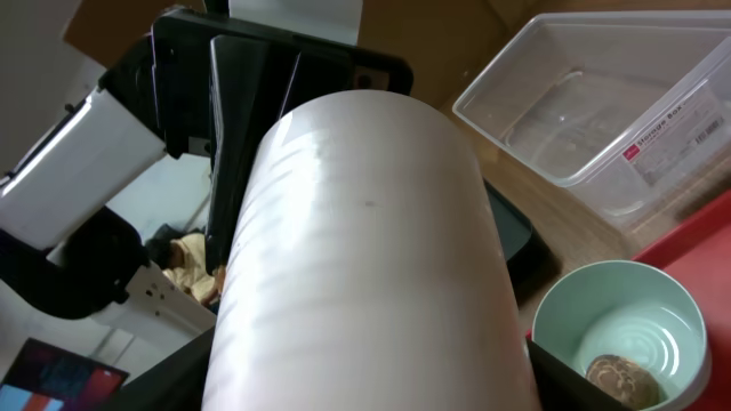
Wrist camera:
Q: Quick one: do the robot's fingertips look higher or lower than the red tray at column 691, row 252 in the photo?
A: Lower.
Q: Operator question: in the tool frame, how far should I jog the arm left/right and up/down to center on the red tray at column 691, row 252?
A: Right by 0.271 metres, then down by 0.091 metres.
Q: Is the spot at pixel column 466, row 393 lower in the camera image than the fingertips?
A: Yes.
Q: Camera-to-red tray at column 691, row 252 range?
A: 0.303 metres.
